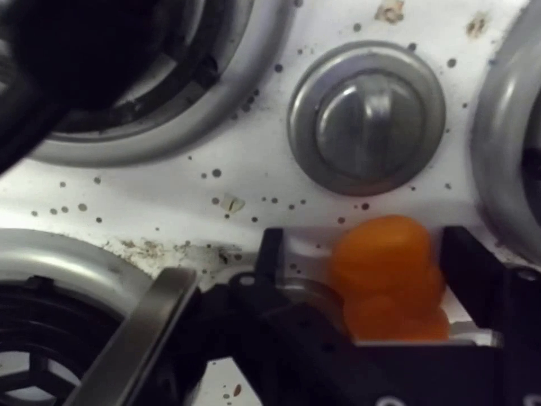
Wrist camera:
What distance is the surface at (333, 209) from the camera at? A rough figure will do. 16 centimeters
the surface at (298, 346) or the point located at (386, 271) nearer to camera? The surface at (298, 346)
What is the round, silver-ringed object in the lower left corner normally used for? Heating food in cookware
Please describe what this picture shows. The picture shows a speckled white stovetop with silver-ringed burners and a metal knob, with an orange object and black gripper parts in the foreground.
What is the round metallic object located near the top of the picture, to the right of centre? A round metal knob
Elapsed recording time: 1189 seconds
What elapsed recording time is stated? 1189 seconds
